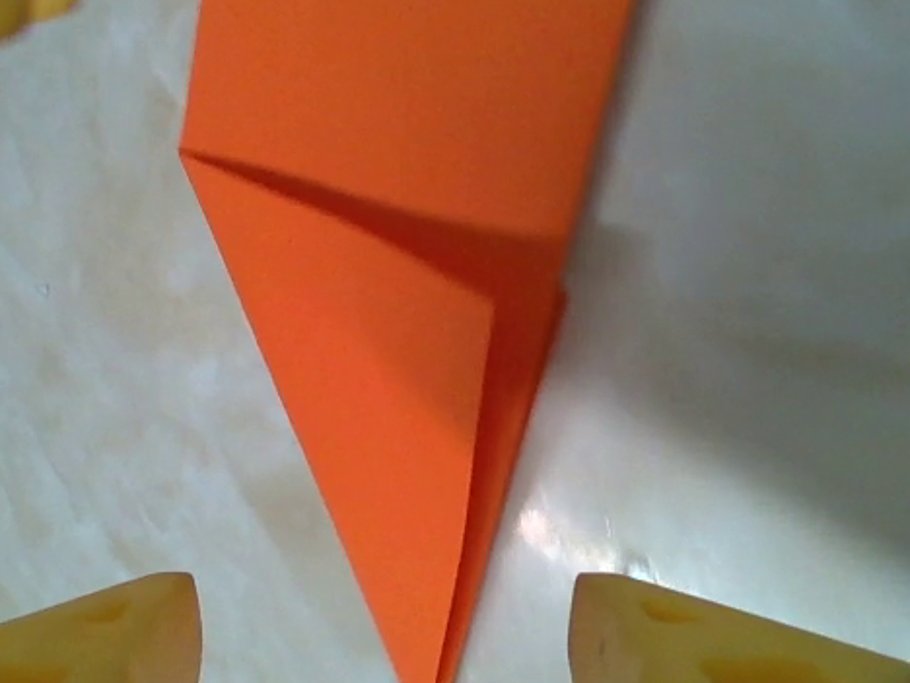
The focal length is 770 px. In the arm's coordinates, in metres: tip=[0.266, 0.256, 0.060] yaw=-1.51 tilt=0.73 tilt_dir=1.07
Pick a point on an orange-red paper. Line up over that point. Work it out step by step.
Orange-red paper: at (413, 18)
Going straight down, the gripper lands at: (558, 504)
Offset right in the image ≈ -0.029 m
Offset up in the image ≈ 0.087 m
Image right, in the arm's axes = (cos(yaw), sin(yaw)) = (cos(-1.51), sin(-1.51)) = (0.061, -0.998)
Image up, in the arm's axes = (-sin(yaw), cos(yaw)) = (0.998, 0.061)
Move = offset right × image right + offset up × image up = -0.029 × (0.061, -0.998) + 0.087 × (0.998, 0.061) = (0.085, 0.034) m
Target = tip + move = (0.266, 0.256) + (0.085, 0.034) = (0.351, 0.290) m
Length of the move = √(0.085² + 0.034²) = 0.092 m
Lined up to begin with (within 0.02 m)? 0.092 ≥ 0.02, so no
